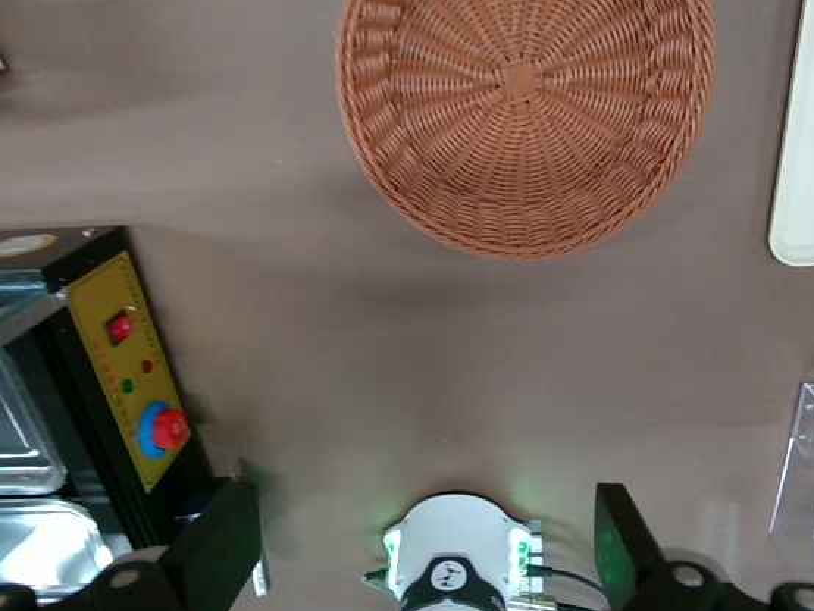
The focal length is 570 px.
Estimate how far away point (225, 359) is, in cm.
63.6
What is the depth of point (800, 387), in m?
0.628
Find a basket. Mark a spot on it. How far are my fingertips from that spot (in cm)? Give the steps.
Where the fingertips would meet: at (431, 491), depth ≈ 16.3 cm
Basket: at (526, 87), depth ≈ 48.5 cm
Forward = object depth − fingertip depth = 48.5 − 16.3 = 32.2 cm
Right of the fingertips ≈ 5.7 cm
Down from the fingertips ≈ -24.1 cm
Total distance = √(forward² + right² + down²) = √(32.2² + 5.7² + (-24.1)²) = 40.6 cm
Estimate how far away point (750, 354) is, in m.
0.611
